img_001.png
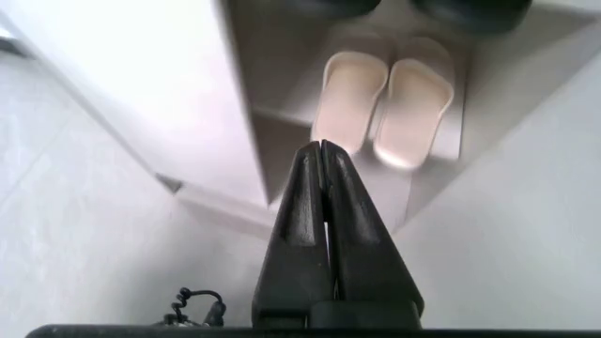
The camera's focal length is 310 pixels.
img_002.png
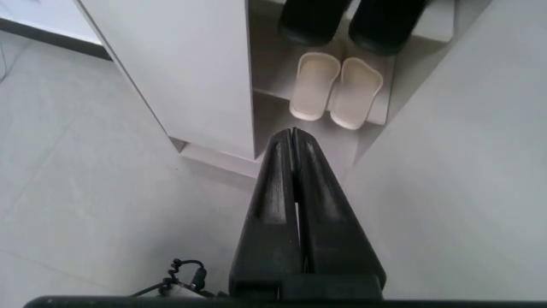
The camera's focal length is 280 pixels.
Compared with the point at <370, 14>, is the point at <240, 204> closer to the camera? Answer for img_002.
No.
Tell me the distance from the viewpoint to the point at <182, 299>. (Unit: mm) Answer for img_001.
684 millimetres.
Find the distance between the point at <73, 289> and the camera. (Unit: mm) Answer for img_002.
779 millimetres.
